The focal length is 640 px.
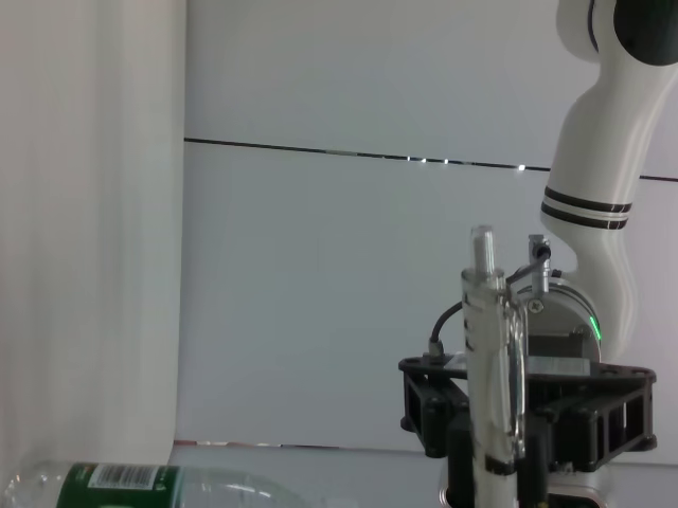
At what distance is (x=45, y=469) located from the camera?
329 millimetres

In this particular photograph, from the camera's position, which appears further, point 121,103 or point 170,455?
point 170,455

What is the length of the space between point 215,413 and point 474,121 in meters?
0.513

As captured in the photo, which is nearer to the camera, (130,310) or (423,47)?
(130,310)

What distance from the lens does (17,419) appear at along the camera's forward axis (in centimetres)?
33.1

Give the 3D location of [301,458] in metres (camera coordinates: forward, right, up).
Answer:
(0.870, -0.061, -0.275)

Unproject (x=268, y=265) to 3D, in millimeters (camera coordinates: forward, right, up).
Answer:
(829, -101, -12)

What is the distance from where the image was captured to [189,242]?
82.0cm

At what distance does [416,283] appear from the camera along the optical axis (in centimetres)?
84.5

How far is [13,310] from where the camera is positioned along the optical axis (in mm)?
316

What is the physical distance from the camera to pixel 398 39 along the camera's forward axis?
0.764 metres

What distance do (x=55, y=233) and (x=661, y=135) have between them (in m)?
0.737

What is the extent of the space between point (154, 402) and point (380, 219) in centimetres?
34.8

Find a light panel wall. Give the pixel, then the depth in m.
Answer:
[317,275], 0.835 m

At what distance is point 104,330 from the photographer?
1.581 ft

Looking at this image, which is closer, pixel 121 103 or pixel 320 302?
pixel 121 103

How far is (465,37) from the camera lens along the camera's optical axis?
0.767 m

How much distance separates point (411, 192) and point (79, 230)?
0.485 m
